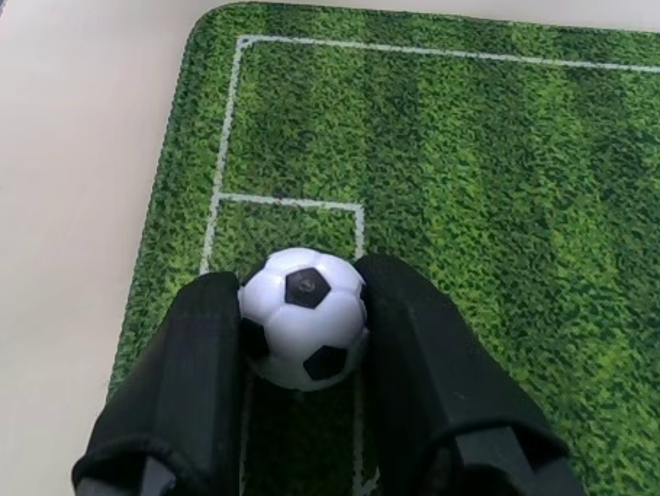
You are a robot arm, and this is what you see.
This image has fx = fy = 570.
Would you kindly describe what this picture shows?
A black two-fingered gripper has a small black and white soccer ball between its fingertips, above a green mat printed like a football pitch on a pale surface.

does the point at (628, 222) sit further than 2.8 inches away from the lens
Yes.

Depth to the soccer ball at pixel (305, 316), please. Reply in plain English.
Relative to the camera, the soccer ball at pixel (305, 316) sits at a depth of 3.2 inches.

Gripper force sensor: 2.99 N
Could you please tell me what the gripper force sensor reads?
The gripper force sensor reads 2.99 N.

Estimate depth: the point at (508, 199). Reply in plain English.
The distance from the camera to the point at (508, 199) is 4.8 inches.

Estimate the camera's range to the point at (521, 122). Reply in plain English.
Relative to the camera, the point at (521, 122) sits at a depth of 5.2 inches.

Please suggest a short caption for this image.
Gripper with a toy soccer ball

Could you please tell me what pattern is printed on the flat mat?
Grass with white pitch lines

